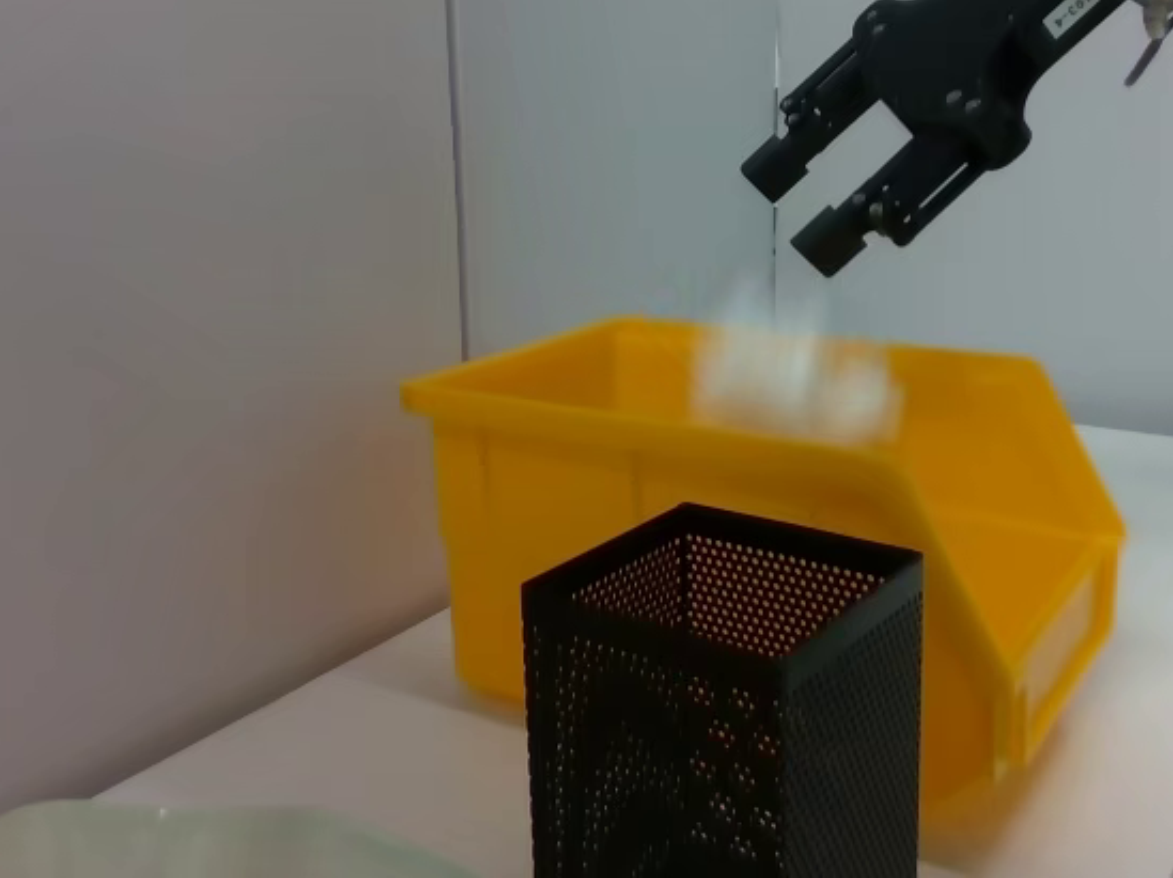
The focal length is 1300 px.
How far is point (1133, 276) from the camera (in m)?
0.808
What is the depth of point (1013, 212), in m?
0.829
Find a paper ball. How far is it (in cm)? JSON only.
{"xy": [793, 377], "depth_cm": 49.7}
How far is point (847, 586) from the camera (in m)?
0.324
